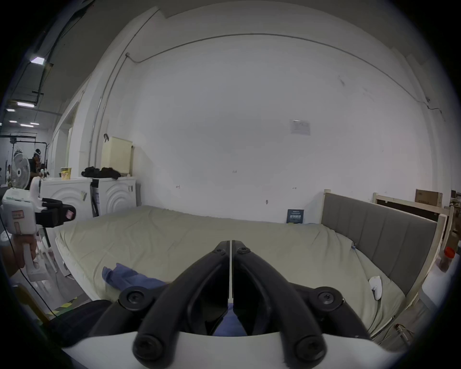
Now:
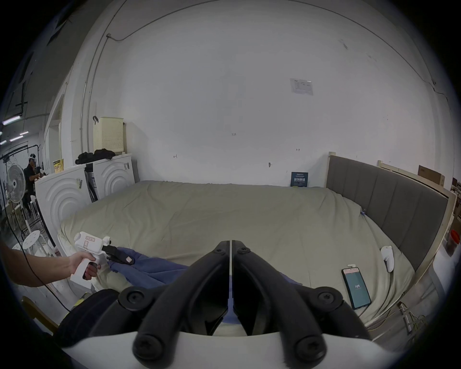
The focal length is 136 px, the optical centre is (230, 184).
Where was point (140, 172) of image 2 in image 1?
[142, 197]
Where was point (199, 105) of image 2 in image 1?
[205, 140]
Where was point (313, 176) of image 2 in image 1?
[308, 213]
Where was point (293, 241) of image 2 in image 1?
[282, 275]
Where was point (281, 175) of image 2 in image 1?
[278, 212]
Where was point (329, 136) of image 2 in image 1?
[325, 174]
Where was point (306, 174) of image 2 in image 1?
[302, 211]
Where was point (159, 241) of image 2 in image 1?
[158, 265]
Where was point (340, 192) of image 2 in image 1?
[334, 227]
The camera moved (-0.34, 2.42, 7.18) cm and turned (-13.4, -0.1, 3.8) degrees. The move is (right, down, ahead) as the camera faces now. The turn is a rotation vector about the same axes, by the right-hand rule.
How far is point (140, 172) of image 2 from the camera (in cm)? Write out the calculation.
Match in image 1: (142, 197)
Lens distortion: too large to triangulate
Depth ≈ 153.7 cm
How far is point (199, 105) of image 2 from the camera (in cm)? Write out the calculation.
Match in image 1: (205, 140)
Lens distortion: too large to triangulate
Depth ≈ 119.2 cm
